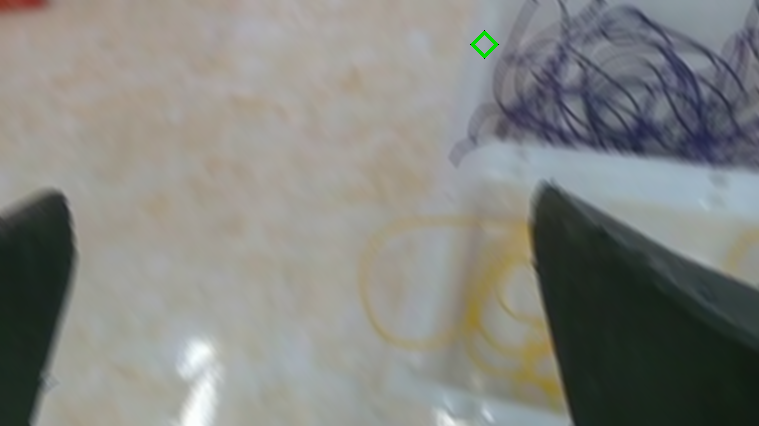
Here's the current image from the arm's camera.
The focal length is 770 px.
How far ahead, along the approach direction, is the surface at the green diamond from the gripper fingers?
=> ~9.2 inches
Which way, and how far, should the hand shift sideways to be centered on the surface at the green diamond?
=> Right 3.9 inches
